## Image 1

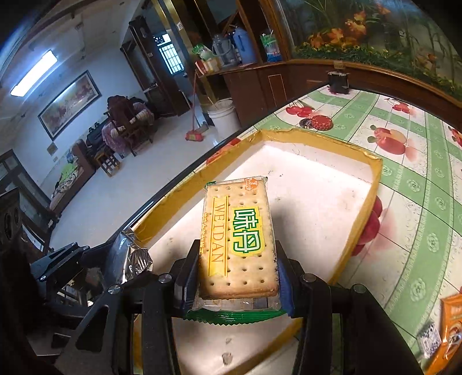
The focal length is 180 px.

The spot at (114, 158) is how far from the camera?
272 cm
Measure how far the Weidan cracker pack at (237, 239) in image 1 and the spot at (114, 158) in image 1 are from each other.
356 cm
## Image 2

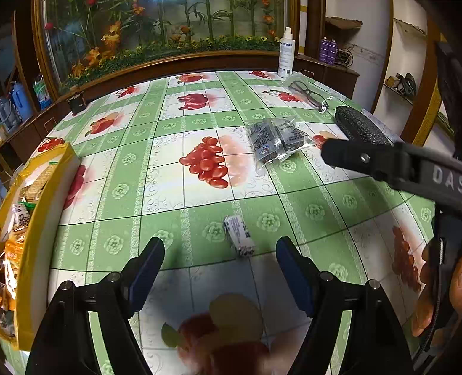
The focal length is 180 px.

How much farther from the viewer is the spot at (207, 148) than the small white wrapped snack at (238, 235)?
10 cm
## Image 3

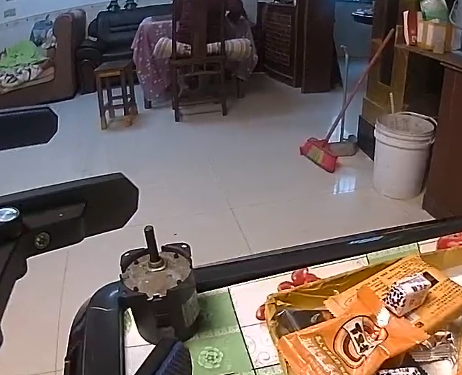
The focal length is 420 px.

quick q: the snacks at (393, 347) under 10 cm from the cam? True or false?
false
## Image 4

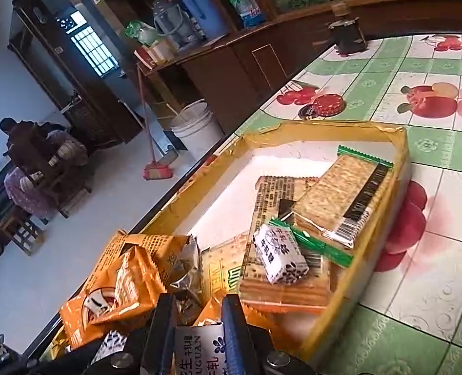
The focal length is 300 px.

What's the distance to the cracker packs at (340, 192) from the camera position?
19 cm
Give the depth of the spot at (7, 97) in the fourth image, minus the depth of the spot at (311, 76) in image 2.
259 cm
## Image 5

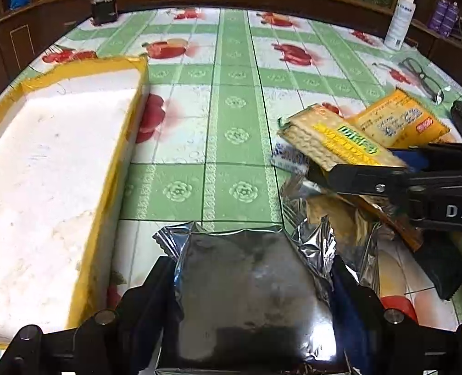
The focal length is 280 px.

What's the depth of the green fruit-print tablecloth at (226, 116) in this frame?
29 cm
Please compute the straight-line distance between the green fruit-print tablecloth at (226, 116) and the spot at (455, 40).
158 cm
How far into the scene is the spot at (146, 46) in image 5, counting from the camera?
40 cm
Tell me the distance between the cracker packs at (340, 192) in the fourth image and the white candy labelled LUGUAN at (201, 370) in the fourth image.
14 cm
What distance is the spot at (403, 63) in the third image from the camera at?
200 cm
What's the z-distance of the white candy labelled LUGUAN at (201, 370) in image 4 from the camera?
9 cm
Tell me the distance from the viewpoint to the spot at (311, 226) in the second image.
16 cm
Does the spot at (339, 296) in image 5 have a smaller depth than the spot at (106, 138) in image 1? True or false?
true
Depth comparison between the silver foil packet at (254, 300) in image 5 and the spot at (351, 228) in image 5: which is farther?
the spot at (351, 228) in image 5
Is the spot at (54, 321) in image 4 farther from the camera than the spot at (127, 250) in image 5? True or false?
true
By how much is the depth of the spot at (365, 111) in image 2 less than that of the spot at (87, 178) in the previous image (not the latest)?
316 cm
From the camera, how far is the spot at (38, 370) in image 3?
119 cm
